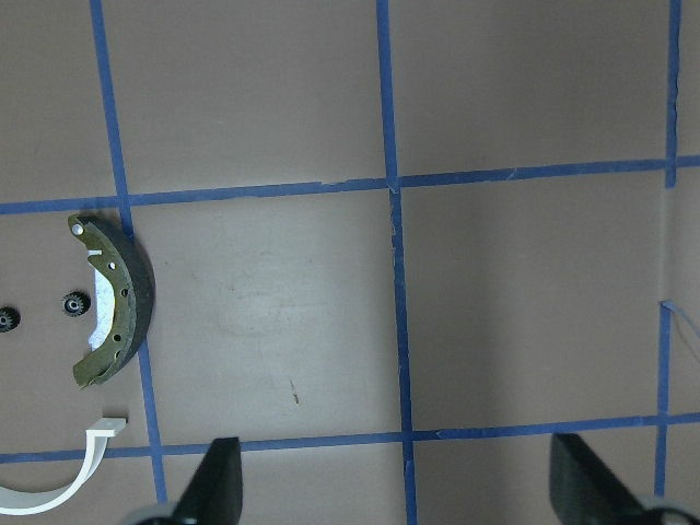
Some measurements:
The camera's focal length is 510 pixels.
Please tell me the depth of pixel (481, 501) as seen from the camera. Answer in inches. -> 20 inches.
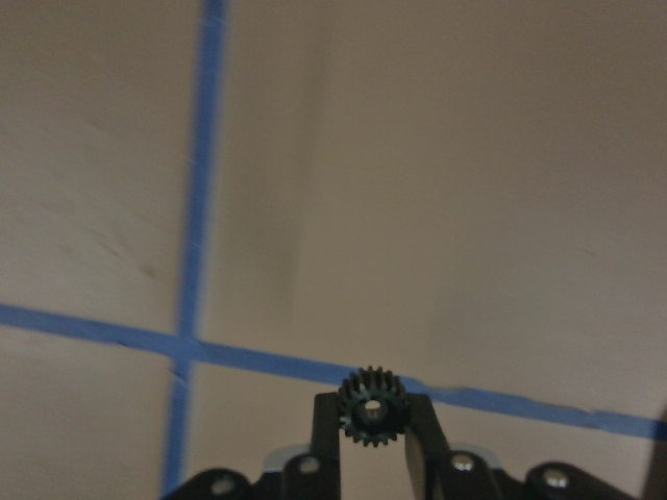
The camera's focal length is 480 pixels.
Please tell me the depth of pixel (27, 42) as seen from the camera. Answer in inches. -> 8 inches.
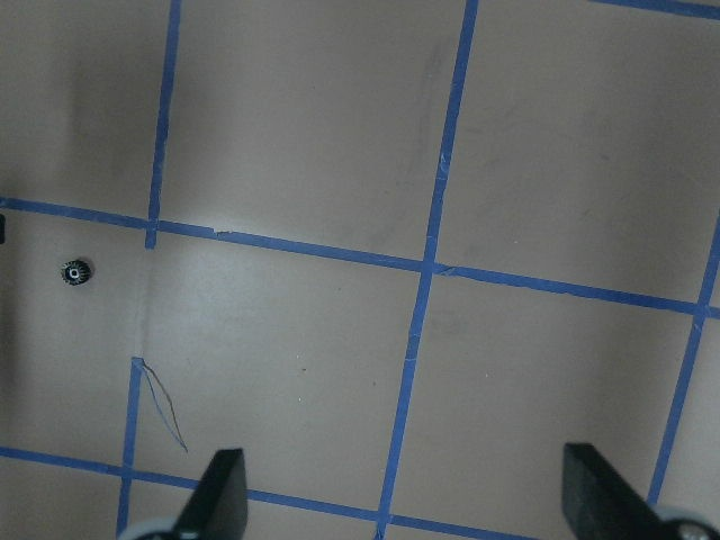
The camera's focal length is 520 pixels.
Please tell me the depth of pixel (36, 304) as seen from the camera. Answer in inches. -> 19 inches.
